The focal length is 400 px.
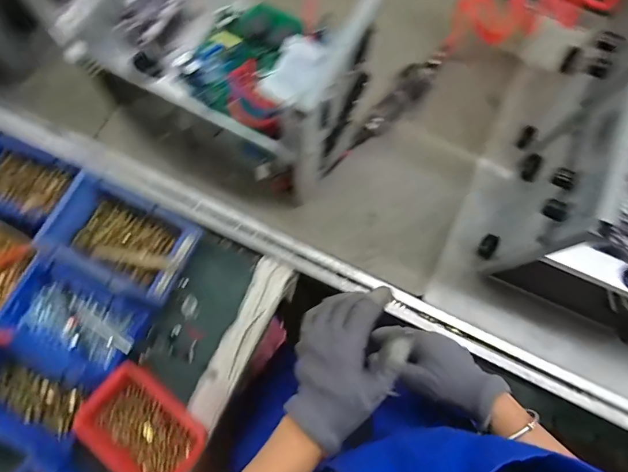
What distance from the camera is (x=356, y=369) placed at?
35.3 cm

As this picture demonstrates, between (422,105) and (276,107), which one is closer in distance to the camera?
(276,107)

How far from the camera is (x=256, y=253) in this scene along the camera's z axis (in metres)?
0.626

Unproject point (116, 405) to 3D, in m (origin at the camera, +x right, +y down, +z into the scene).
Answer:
(-0.266, 0.229, 0.544)

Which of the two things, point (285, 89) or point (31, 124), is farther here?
point (31, 124)

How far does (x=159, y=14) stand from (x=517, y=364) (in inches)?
27.55

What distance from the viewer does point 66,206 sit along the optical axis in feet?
1.832

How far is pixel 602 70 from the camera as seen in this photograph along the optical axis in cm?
46.3

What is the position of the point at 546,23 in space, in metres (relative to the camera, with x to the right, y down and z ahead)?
(0.406, -0.370, 0.705)

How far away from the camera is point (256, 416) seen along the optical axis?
673 mm

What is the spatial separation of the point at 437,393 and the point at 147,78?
1.669 ft

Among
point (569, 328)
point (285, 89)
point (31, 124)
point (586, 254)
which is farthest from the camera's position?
point (31, 124)

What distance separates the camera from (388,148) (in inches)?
26.70

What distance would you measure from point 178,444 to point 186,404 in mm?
50

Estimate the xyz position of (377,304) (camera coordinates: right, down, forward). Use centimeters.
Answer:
(6.0, 6.4, 37.7)

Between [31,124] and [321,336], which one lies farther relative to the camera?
[31,124]

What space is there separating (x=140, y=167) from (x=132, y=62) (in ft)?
0.688

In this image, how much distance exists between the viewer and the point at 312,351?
1.199 feet

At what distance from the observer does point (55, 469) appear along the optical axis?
1.596 feet

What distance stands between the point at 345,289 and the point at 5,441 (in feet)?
1.554

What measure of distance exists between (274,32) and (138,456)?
573 mm

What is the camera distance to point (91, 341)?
0.548 meters

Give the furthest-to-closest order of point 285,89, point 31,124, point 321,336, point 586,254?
point 31,124 → point 586,254 → point 285,89 → point 321,336
